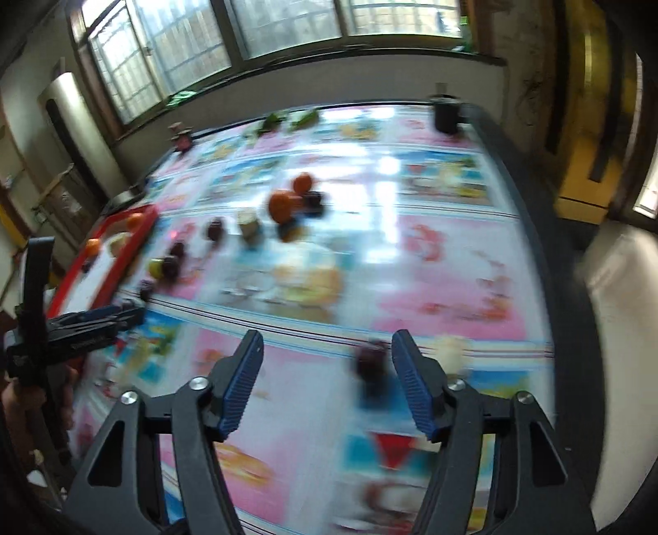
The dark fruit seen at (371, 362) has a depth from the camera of 138 millimeters.
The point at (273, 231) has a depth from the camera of 263 millimeters.
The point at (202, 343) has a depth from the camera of 194 millimeters.
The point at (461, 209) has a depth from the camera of 229 millimeters.
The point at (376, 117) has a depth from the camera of 416 millimeters.
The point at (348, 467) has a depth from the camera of 119 millimeters.
